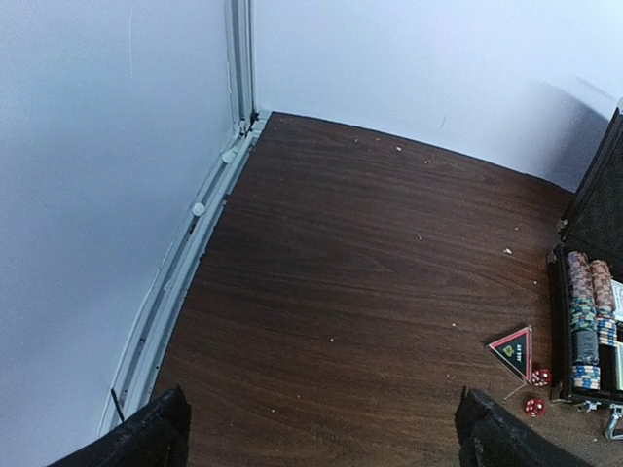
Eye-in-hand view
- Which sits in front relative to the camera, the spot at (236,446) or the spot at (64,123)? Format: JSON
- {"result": "spot at (64,123)"}
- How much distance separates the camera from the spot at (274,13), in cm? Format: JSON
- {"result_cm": 37.6}
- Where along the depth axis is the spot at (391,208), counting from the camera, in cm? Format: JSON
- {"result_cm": 39.7}
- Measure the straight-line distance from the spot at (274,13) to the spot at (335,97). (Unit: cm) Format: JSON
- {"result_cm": 16.0}
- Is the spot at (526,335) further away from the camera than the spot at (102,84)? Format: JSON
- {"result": true}
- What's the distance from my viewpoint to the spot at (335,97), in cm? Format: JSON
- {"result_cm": 46.8}
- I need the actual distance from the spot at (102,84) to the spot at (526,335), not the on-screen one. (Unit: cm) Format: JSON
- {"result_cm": 48.1}
